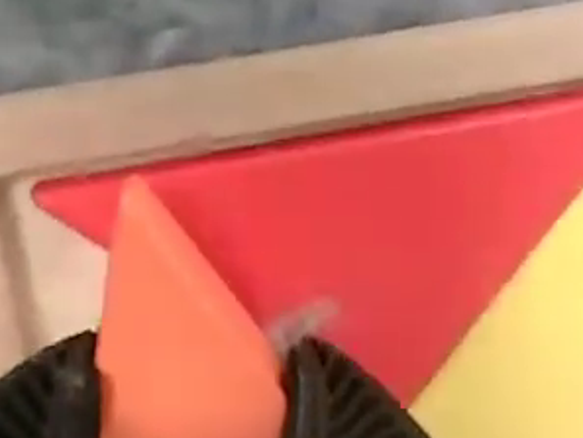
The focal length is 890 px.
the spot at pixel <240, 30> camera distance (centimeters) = 14.0
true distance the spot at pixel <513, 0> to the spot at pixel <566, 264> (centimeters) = 4.7
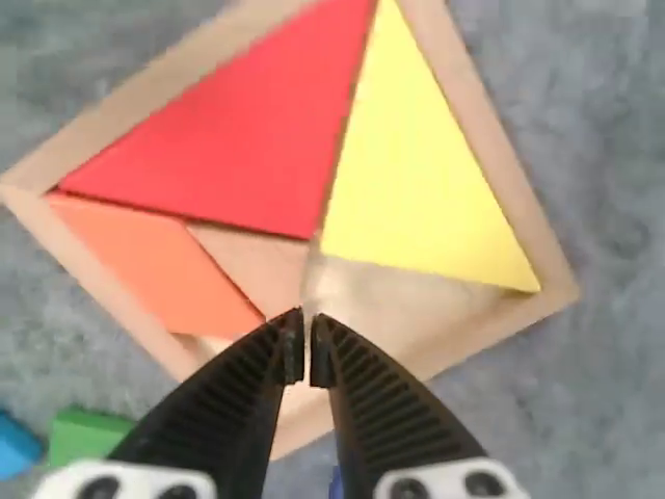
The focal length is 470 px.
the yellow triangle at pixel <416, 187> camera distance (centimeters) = 13.7
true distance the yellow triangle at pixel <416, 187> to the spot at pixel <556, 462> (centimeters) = 13.7
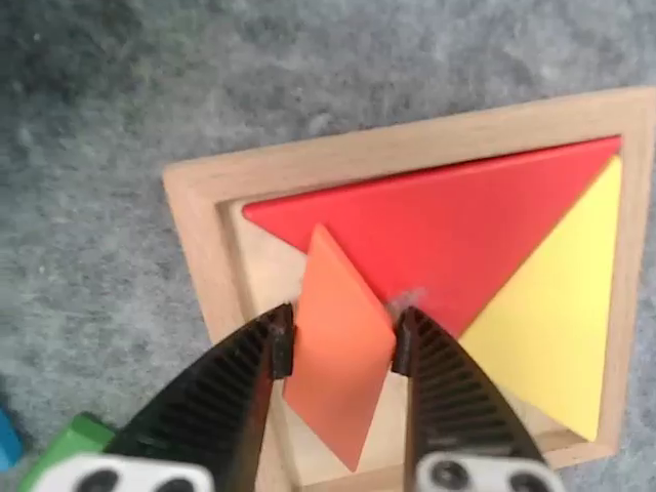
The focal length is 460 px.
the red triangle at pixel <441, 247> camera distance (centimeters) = 13.1
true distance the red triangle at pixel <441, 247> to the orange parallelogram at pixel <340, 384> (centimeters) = 4.7
